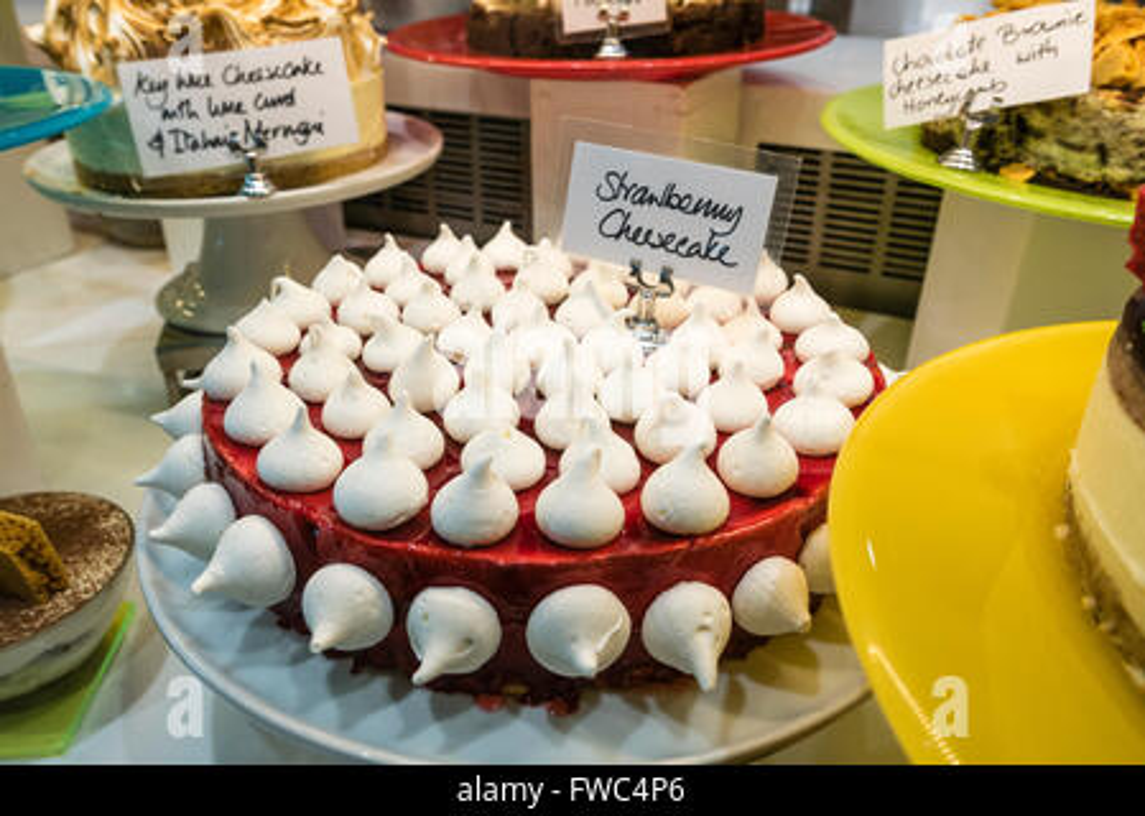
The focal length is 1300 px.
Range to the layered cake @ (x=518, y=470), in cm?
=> 52.8 cm, roughly.
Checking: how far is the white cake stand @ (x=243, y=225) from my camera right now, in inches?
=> Depth: 34.2 in.
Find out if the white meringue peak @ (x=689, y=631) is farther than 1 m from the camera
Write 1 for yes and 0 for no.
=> 0
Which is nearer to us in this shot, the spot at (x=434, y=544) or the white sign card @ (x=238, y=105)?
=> That would be the spot at (x=434, y=544).
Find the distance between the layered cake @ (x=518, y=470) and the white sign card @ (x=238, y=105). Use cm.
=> Close to 31.1 cm.
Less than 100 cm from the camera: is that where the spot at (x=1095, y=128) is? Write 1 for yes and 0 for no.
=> 1
